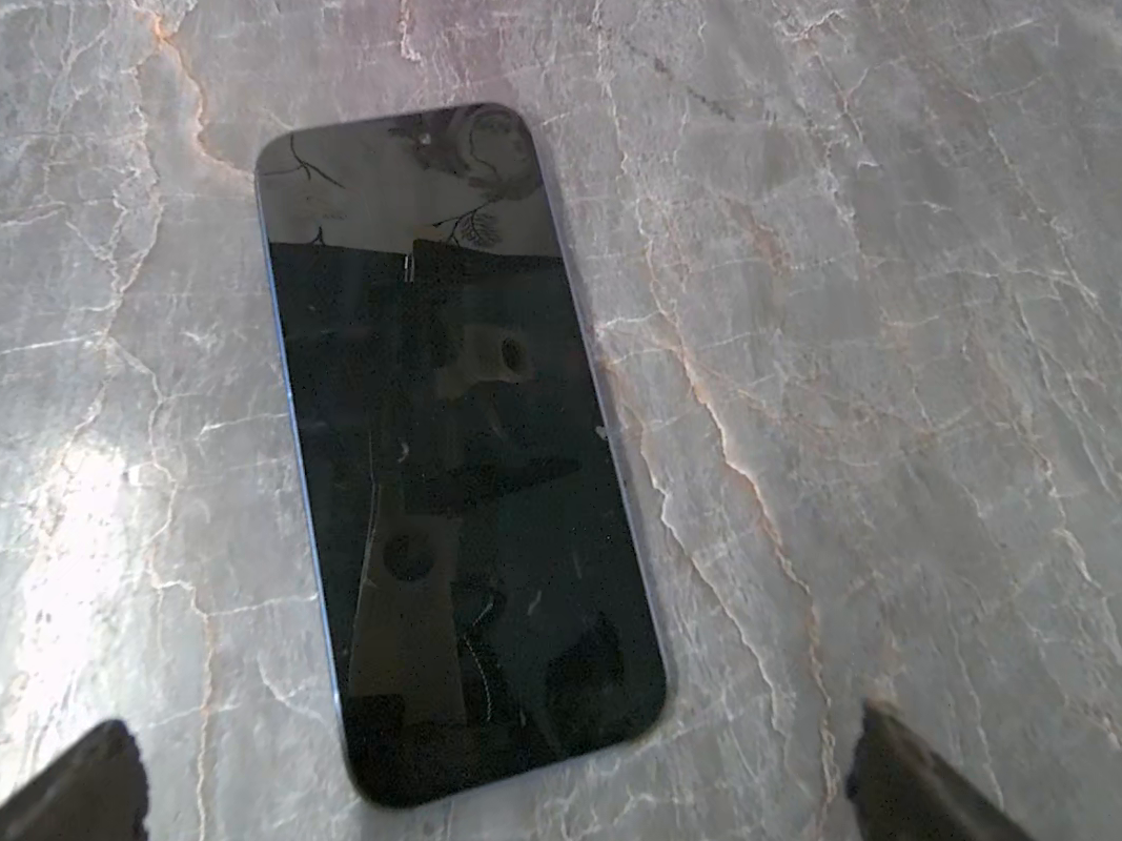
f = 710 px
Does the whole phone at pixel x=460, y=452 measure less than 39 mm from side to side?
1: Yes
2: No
2
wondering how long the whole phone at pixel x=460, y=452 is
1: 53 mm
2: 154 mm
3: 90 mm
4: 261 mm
2
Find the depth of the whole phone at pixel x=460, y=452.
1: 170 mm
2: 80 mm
1
